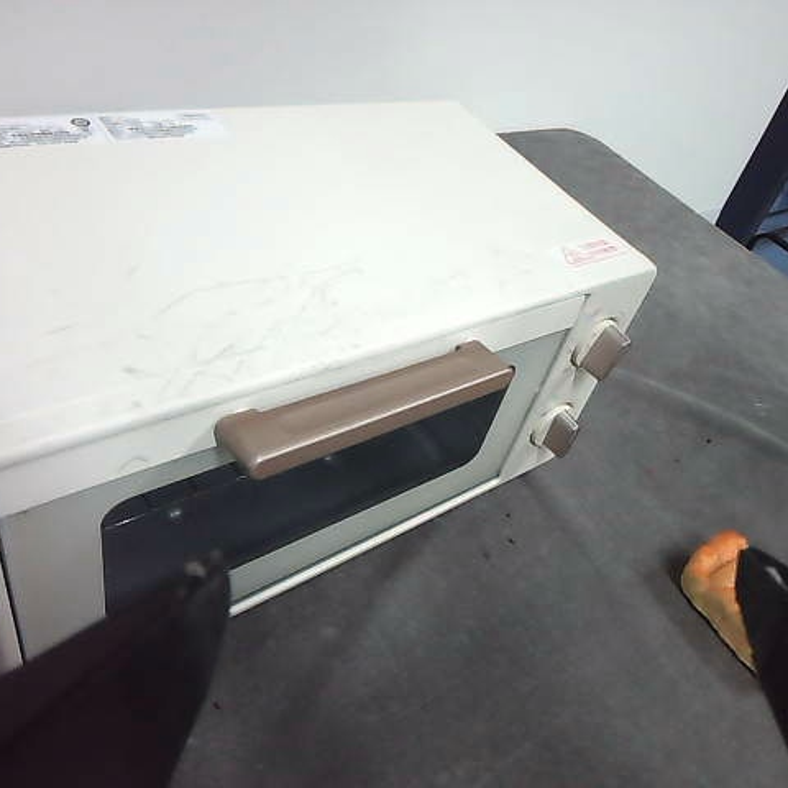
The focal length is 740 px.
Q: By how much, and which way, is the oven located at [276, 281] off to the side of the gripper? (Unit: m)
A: About 0.092 m to the left, I think.
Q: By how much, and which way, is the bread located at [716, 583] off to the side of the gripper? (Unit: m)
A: About 0.159 m to the right, I think.
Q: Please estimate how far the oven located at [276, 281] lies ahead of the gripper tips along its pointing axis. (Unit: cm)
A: The oven located at [276, 281] is 21.8 cm ahead.
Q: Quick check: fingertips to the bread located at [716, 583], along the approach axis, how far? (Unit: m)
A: 0.335 m.
